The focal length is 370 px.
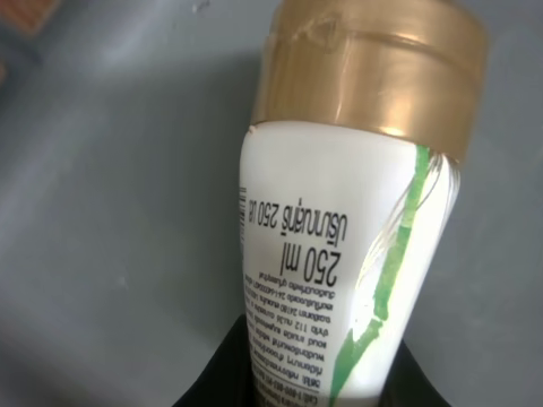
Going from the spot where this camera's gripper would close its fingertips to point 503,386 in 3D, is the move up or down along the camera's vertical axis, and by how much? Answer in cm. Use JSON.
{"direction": "down", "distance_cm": 2.7}

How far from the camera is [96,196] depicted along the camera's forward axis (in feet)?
0.426

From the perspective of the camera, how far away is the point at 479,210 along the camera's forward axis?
0.378 feet

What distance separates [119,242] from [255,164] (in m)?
0.079

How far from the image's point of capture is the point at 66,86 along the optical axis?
127 mm

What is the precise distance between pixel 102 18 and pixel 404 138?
0.357 feet

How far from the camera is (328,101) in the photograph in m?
0.061

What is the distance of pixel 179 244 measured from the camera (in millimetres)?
126

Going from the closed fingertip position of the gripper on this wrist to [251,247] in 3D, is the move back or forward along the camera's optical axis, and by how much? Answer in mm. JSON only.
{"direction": "back", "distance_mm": 24}

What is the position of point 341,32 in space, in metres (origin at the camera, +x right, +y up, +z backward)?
(0.012, 0.029, -0.061)

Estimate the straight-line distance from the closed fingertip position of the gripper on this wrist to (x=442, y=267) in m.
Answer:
0.055

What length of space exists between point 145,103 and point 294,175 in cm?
8.4

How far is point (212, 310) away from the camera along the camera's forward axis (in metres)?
0.125

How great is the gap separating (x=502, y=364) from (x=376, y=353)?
0.275 feet

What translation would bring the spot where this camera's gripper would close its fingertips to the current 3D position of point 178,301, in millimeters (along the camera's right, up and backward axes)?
(-39, 1, -31)

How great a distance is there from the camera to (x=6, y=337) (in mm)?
133

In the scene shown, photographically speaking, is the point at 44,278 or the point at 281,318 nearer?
the point at 281,318

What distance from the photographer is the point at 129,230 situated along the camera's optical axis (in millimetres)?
128

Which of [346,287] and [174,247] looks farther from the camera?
[174,247]

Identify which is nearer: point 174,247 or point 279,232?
point 279,232

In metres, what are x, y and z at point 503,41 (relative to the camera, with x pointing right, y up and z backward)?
(0.077, 0.054, -0.113)

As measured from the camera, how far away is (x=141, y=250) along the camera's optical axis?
0.419 ft

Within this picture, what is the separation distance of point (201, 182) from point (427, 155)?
8.1cm

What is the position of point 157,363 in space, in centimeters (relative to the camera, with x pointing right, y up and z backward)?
(-3.8, -5.4, -12.7)
